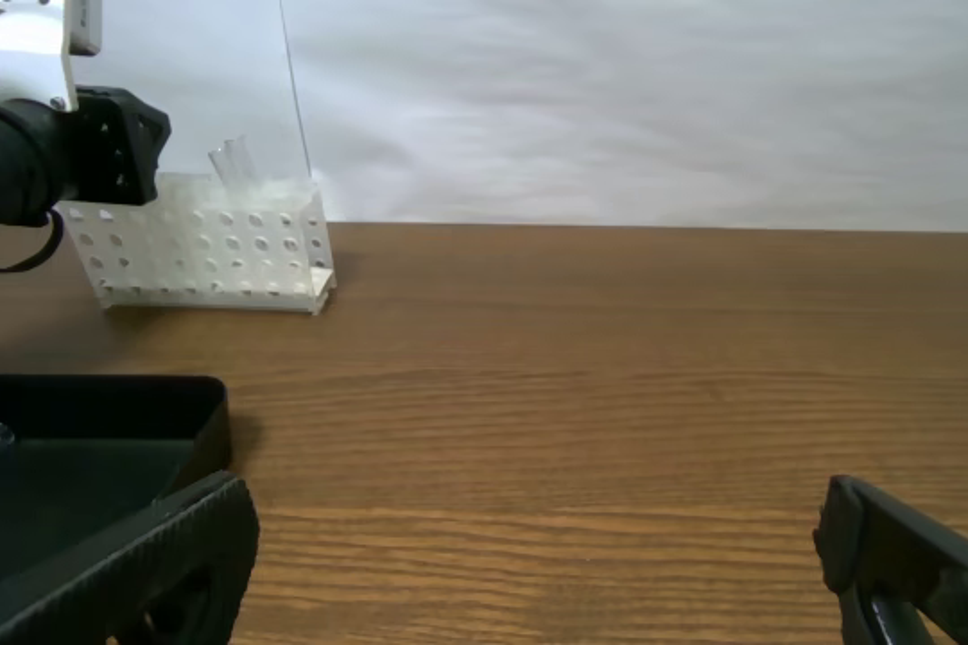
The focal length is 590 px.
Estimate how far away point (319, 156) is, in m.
0.593
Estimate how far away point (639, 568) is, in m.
0.286
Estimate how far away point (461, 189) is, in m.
0.614
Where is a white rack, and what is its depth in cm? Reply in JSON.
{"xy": [201, 249], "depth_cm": 44.4}
